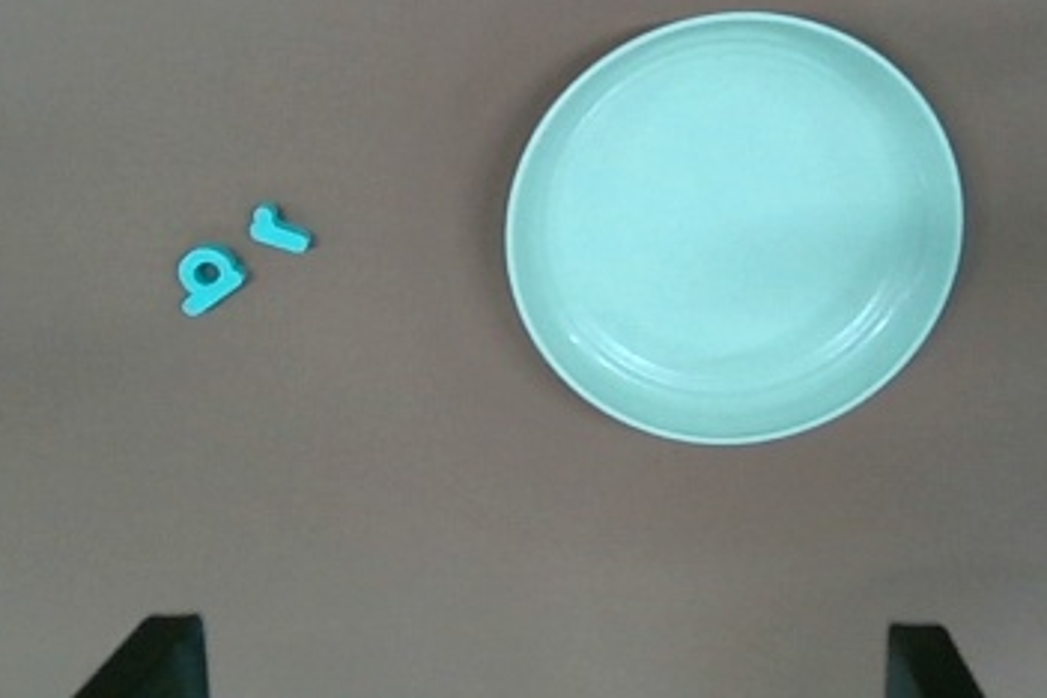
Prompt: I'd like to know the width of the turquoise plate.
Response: Roughly 7.7 inches

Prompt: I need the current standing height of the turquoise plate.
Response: Roughly 0.7 inches

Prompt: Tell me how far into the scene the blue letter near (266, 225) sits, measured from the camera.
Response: Roughly 19.9 inches

